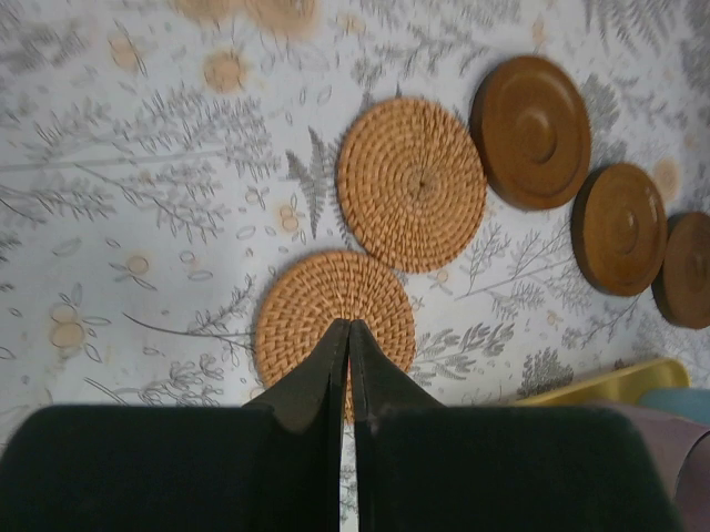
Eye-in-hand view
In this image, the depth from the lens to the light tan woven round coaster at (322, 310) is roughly 238 millimeters.
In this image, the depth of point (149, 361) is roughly 205 millimeters.
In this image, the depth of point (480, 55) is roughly 292 millimeters.
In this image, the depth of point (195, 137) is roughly 213 millimeters.
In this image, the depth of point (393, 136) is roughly 258 millimeters.
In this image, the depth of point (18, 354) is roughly 183 millimeters.
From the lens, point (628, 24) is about 362 millimeters away.
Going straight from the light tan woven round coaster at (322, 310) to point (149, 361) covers 90 millimeters.
